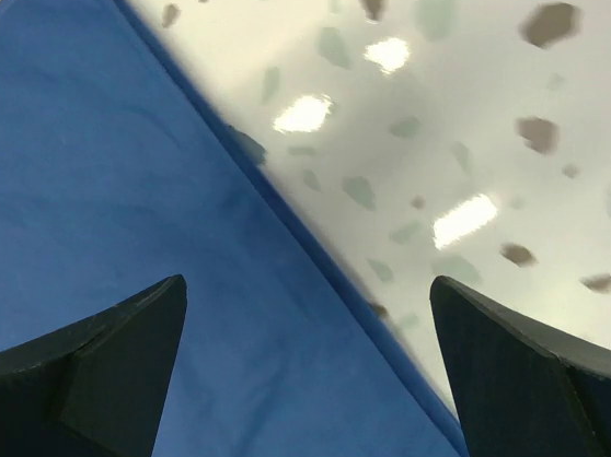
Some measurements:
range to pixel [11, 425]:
6.3 cm
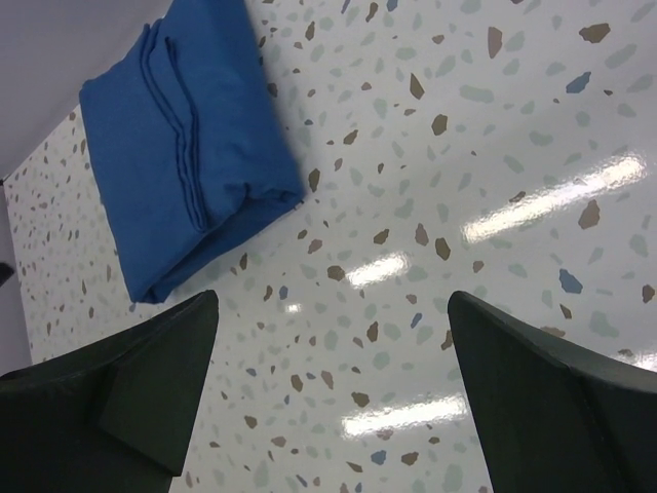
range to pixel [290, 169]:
41.3 cm
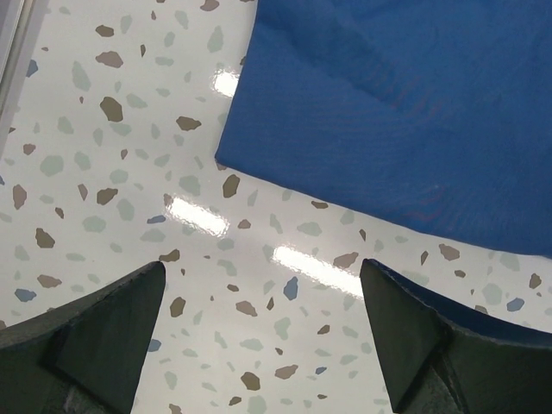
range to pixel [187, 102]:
26.8 cm
